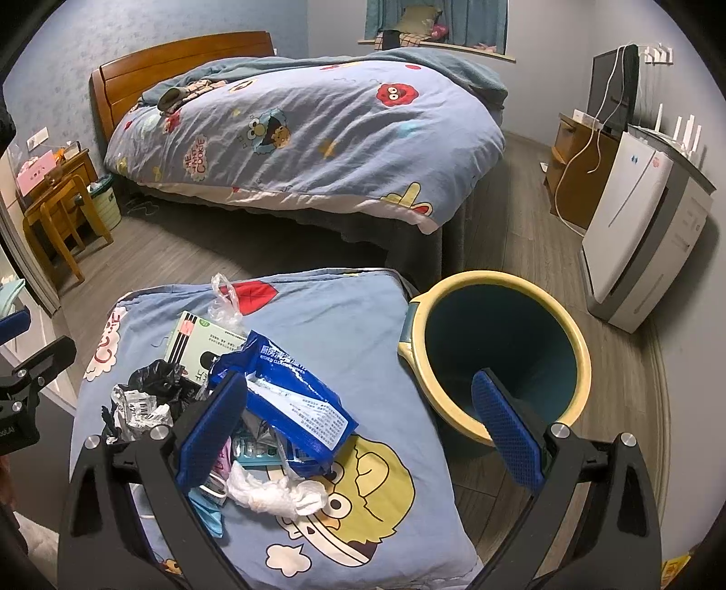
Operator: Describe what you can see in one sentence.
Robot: My two grippers with blue pads are in a bedroom, in front of a pile of packaging and other litter on a cartoon-print cloth surface and an open bin, with a bed, a wooden cabinet and a tall white appliance further back.
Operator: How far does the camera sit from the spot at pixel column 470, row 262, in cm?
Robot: 81.9
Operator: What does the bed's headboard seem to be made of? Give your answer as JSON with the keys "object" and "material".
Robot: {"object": "headboard", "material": "wood"}
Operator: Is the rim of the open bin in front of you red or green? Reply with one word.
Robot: Yellow
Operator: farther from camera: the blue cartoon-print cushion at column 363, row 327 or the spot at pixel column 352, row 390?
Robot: blue cartoon-print cushion at column 363, row 327
